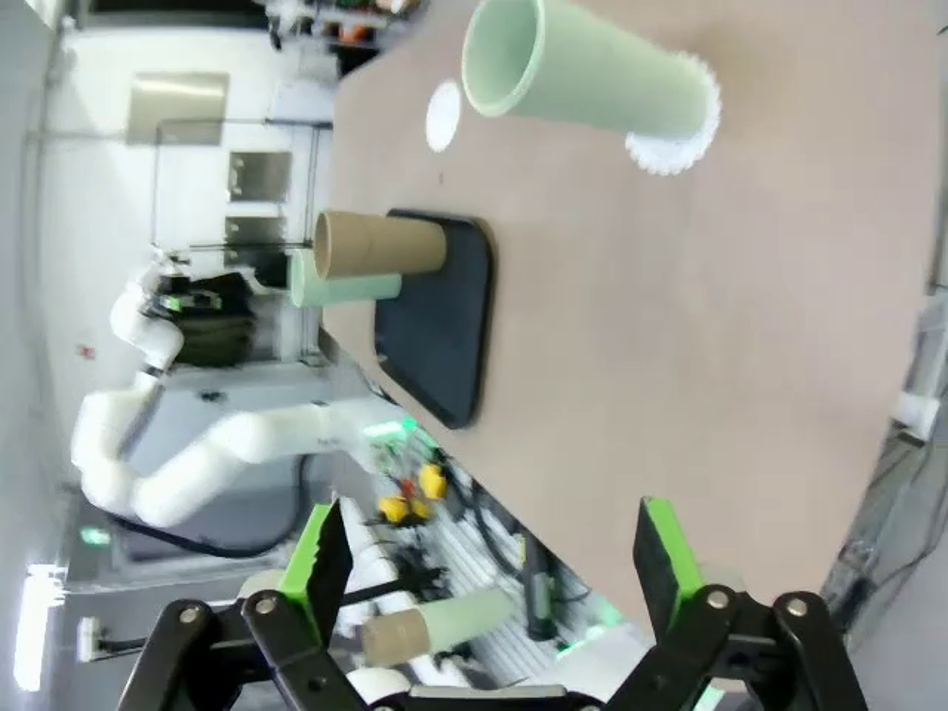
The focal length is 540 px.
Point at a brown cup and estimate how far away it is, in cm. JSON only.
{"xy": [357, 245], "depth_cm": 60.2}
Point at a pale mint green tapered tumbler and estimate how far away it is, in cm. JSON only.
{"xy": [541, 58], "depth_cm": 24.6}
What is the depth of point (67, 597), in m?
2.816
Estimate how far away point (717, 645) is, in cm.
7.9
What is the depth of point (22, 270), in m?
2.898
